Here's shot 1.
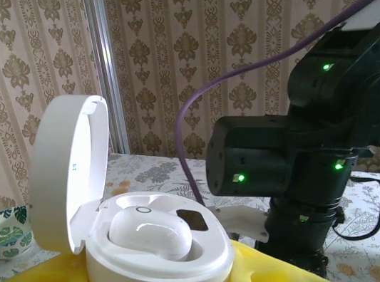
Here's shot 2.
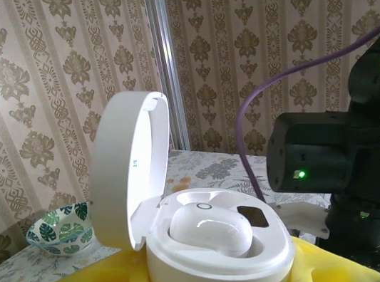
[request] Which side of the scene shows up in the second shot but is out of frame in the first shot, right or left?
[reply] Left.
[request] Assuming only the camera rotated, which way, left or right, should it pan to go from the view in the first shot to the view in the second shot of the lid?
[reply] Left.
